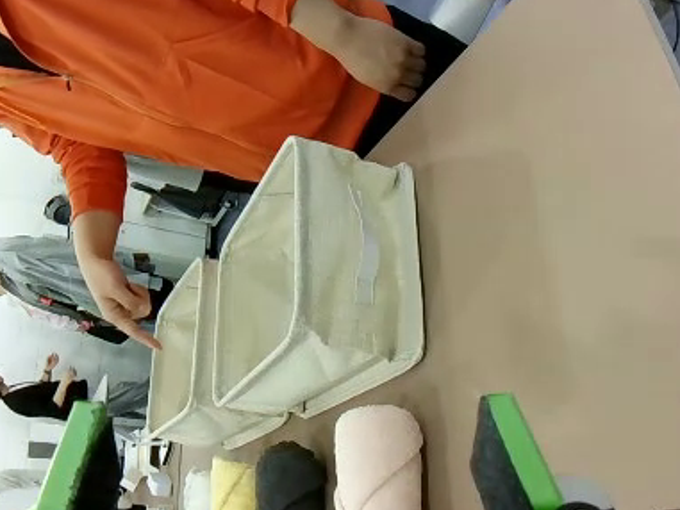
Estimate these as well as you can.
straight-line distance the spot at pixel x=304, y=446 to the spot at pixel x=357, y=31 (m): 0.45
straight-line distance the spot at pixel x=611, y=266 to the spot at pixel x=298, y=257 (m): 0.26
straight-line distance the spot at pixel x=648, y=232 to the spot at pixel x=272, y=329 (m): 0.53
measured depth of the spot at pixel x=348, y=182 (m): 0.63
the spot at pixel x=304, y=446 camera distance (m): 0.71
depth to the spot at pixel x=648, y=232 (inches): 15
